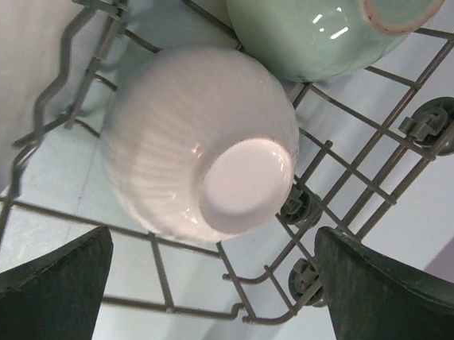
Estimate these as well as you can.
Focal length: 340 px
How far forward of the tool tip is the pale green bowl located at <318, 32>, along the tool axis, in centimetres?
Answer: 6.3 cm
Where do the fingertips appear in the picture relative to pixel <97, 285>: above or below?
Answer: Above
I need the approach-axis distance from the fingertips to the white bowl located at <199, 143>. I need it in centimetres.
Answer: 3.1 cm
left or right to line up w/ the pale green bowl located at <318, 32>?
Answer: Right
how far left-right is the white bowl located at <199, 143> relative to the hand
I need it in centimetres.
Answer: 0.6 cm left
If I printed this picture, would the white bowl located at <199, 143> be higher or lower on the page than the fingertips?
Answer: Higher
